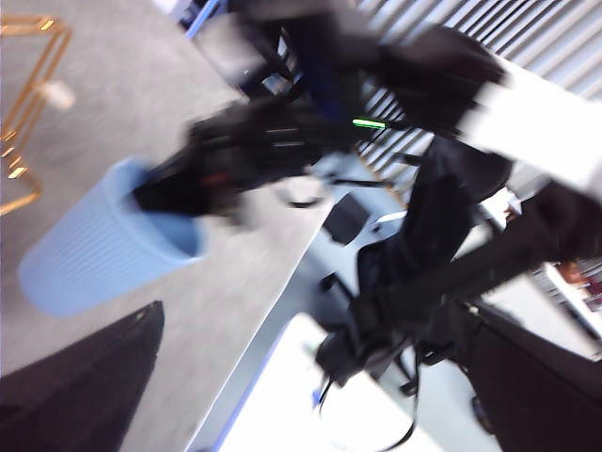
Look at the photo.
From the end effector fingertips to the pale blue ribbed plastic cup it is two hundred two millimetres.
